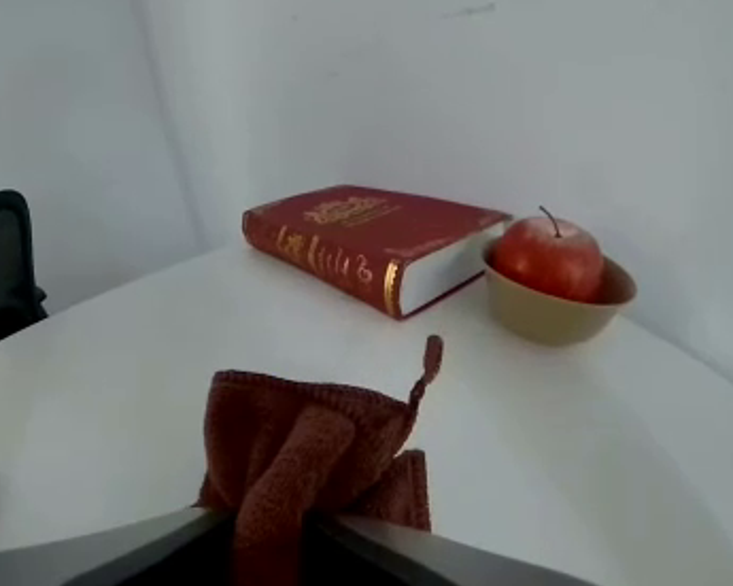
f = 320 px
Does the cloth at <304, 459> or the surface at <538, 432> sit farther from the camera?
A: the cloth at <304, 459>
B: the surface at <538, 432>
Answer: B: the surface at <538, 432>
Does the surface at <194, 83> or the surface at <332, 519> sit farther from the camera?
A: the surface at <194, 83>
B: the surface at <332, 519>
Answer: A: the surface at <194, 83>
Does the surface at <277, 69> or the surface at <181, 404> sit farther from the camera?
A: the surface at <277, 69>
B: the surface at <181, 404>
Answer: A: the surface at <277, 69>
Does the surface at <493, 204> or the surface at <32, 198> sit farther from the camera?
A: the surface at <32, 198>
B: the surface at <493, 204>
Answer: A: the surface at <32, 198>
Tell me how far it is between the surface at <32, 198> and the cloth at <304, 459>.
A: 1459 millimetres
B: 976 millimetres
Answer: A: 1459 millimetres
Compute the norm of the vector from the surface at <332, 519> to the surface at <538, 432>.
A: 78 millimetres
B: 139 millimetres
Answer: B: 139 millimetres
